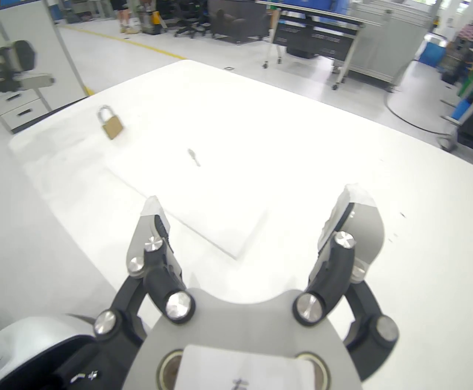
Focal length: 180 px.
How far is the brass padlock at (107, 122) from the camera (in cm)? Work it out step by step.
Actual size ≈ 3.6 cm
Edges: (102, 126), (117, 116)
Apparent size = √((117 - 102)² + (126 - 116)²) = 18 px
Depth = focal length · actual size / apparent size = 180 · 3.6 / 18 = 36.0 cm
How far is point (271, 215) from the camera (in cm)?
26.4
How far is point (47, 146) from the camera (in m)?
0.357
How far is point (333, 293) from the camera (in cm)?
6.1
